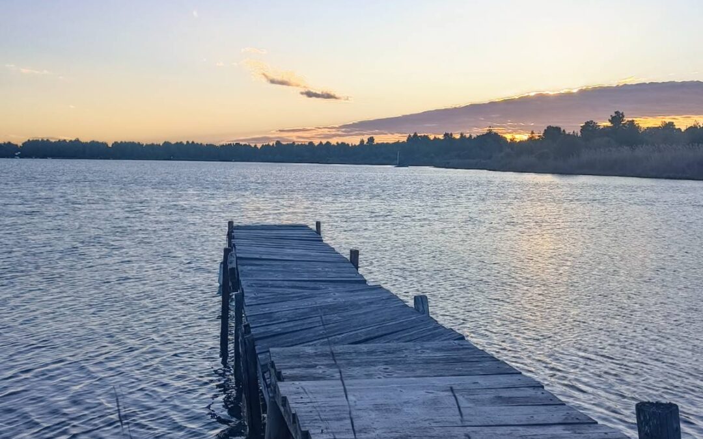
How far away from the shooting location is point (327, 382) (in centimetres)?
565

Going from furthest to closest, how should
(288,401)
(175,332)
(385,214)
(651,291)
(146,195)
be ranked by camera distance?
(146,195) > (385,214) > (651,291) > (175,332) > (288,401)

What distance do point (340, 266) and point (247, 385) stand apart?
19.5ft

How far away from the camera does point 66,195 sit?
64562mm

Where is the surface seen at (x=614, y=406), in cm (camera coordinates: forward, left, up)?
(974, -413, -294)

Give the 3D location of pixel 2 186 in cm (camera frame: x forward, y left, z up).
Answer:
(7881, 4437, 422)

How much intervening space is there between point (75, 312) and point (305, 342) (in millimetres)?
10244

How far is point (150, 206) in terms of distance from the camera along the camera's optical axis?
52188 millimetres

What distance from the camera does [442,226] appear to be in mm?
38875

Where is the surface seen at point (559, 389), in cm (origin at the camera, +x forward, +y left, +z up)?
(1045, -350, -287)

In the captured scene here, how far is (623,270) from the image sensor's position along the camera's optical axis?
22984 millimetres

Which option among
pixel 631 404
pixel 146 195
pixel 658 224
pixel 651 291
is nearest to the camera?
pixel 631 404

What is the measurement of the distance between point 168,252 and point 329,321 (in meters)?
19.2

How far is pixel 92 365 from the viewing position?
11.9m

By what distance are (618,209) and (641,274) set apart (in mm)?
31880

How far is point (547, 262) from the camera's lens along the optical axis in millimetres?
25172

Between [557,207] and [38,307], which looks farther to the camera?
[557,207]

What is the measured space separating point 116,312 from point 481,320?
919cm

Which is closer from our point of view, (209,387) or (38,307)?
(209,387)

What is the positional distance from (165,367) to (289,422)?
7417 millimetres

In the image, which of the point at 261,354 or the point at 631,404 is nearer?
the point at 261,354

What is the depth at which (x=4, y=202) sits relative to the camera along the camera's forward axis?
174 ft

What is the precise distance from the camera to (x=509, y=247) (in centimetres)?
2952
